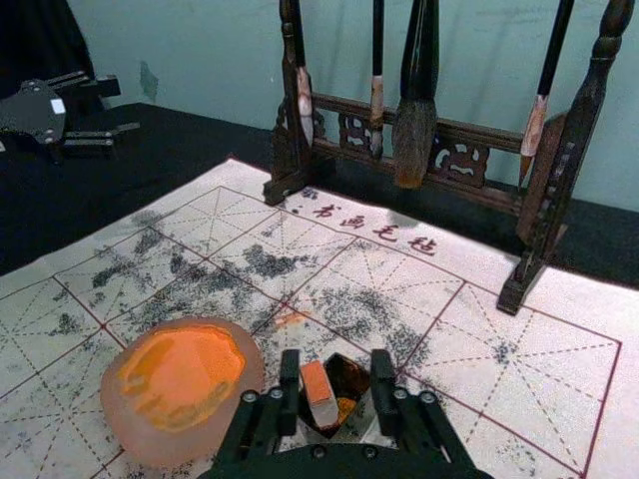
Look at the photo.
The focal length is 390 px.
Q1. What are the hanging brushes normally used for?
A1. They are normally used for calligraphy or ink painting.

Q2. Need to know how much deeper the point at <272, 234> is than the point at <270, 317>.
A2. 8.6 cm

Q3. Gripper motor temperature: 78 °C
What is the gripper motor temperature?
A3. The gripper motor temperature is 78 °C.

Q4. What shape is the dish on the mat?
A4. The dish is round.

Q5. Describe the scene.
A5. A black gripper is near a small block with an orange end, above a pale mat printed with red grid lines and marked with dark speckles. A dish with orange material sits on the left, and a dark carved stand with hanging brushes stands behind. The table is covered in black cloth, against a blue-green wall.

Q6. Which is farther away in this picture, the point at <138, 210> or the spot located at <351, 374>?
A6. the point at <138, 210>

